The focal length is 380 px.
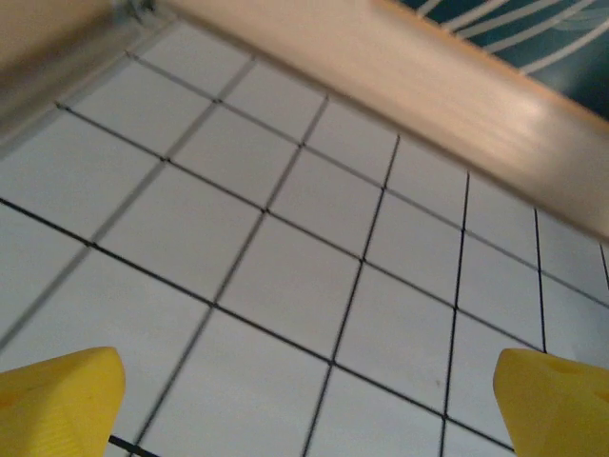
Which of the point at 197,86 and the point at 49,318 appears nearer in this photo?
the point at 49,318

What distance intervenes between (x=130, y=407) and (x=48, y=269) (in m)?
0.110

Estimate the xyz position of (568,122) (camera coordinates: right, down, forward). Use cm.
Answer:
(30.2, -12.3, 42.3)

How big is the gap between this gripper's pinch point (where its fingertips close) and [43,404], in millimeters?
55

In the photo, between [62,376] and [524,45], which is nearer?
[62,376]

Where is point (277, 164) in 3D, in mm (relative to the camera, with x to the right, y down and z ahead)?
(-25, -66, 375)

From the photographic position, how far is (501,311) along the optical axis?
0.368 metres

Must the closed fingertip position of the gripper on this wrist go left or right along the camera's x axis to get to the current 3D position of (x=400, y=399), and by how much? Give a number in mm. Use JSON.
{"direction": "right", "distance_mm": 73}

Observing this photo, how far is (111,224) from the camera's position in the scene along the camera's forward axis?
0.286 metres

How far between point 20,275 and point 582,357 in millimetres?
491

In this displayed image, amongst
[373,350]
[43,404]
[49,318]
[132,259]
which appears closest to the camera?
[43,404]

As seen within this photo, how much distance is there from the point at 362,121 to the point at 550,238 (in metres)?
0.270

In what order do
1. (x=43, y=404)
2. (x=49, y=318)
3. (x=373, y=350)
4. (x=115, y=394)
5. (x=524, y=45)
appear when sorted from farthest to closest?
1. (x=524, y=45)
2. (x=373, y=350)
3. (x=49, y=318)
4. (x=115, y=394)
5. (x=43, y=404)

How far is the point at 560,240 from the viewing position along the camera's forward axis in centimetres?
46.0

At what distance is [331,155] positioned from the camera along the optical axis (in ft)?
1.331

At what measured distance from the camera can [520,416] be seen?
0.278 feet

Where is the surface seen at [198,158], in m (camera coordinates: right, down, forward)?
(-0.096, -0.066, 0.346)

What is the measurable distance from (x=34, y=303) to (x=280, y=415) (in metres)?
0.177

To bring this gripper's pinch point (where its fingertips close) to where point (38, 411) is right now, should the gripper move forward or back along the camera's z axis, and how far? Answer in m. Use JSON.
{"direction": "back", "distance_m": 0.028}

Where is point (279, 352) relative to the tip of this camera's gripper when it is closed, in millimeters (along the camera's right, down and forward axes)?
(-19, 55, 182)

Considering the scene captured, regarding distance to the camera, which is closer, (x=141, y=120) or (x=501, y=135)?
(x=141, y=120)

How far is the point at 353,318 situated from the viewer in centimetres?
31.1

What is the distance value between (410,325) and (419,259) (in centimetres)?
7.2

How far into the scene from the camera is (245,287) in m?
0.295

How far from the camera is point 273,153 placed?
38.0cm

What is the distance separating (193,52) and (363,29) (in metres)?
0.193

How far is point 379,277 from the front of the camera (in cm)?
34.1
